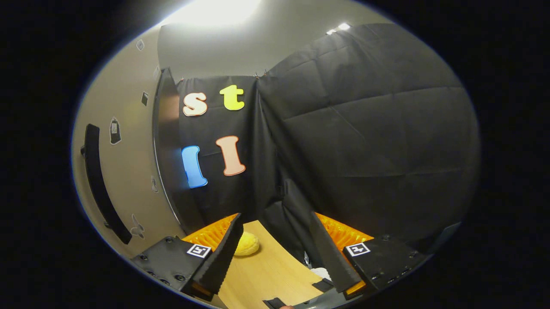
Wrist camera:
In this photo, of the spot at (229, 163) and the yellow sponge at (245, 243), the one closer to the camera is the yellow sponge at (245, 243).
In camera coordinates, the spot at (355, 195) has a depth of 0.471 m.
The distance from the camera to the spot at (169, 99) is 0.320 m.
Of the spot at (216, 140) and the spot at (382, 185), nearest the camera position is the spot at (382, 185).
